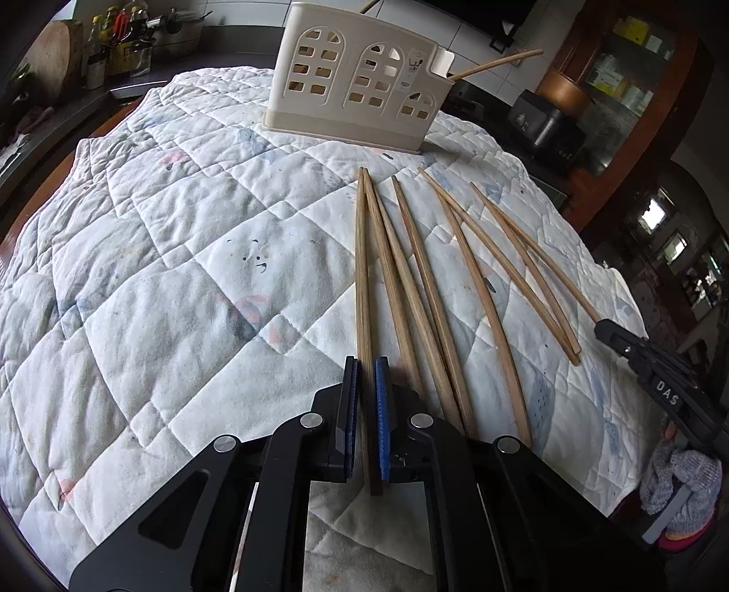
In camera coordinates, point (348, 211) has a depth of 19.8 cm.
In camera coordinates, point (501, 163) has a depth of 45.4 cm.
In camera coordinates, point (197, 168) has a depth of 17.8 cm.
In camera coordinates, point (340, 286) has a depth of 15.5 cm.
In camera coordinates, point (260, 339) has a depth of 12.2 cm.
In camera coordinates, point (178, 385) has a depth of 9.6 cm.
